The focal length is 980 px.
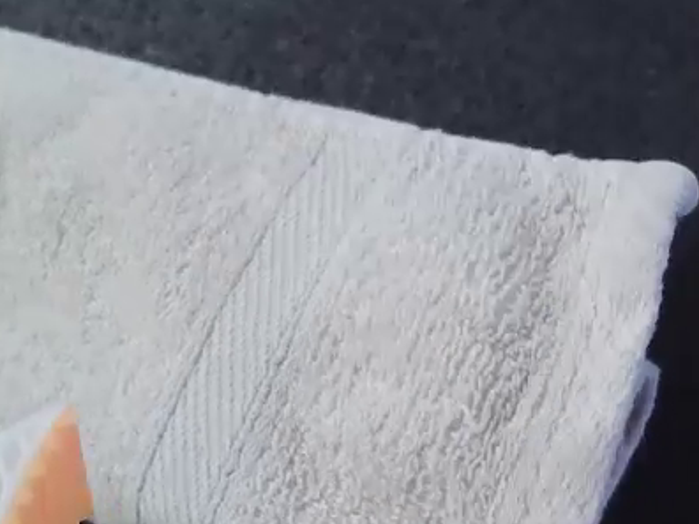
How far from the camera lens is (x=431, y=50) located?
0.221m

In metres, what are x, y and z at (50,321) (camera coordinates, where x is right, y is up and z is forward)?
(-0.073, -0.014, 0.224)

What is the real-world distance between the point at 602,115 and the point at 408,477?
3.49 inches

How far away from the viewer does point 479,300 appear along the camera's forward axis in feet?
0.577

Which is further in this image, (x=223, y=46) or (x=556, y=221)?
(x=223, y=46)

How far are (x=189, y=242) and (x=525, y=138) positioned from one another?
0.076 m

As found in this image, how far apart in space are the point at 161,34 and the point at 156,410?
0.105 meters

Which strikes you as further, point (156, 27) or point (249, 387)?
point (156, 27)

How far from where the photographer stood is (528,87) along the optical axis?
210 mm

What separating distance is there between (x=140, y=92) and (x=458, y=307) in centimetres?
10.6

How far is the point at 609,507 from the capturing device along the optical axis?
0.590ft

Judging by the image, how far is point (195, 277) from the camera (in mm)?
207

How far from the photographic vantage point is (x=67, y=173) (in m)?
0.231

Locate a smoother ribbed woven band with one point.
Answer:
(256,339)

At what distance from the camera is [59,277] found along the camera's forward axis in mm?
225

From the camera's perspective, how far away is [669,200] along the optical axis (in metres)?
0.166

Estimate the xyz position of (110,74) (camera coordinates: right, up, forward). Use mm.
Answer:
(-63, 49, 242)
